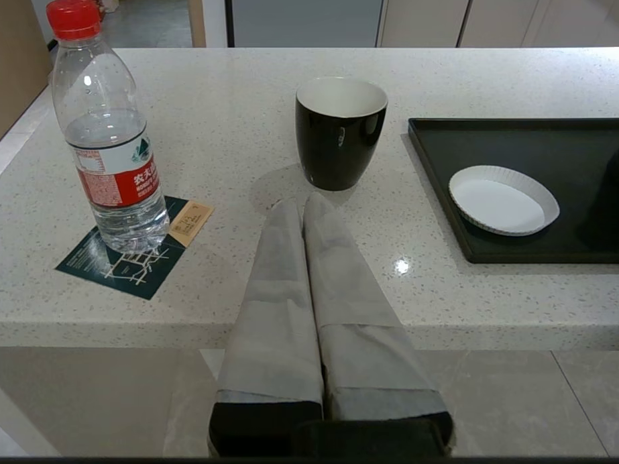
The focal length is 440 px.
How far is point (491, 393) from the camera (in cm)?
118.7
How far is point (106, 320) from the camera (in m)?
0.359
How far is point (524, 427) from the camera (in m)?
1.118
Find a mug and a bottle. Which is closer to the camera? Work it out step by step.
Mug: pixel (342, 104), depth: about 48.1 cm
Bottle: pixel (100, 118), depth: about 31.6 cm
Compare the depths: 31.6 < 48.1
Closer to the camera: bottle
